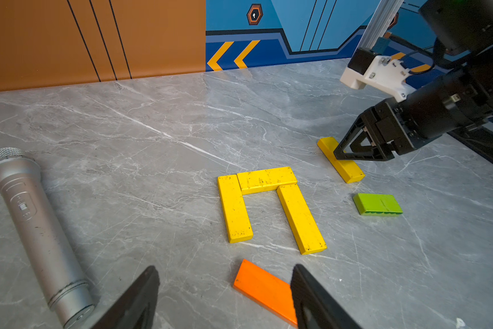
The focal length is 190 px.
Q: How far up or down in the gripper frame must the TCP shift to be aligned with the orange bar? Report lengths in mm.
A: down 111 millimetres
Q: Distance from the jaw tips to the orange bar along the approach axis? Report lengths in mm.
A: about 63 millimetres
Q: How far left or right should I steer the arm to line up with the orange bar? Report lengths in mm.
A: right 36 millimetres
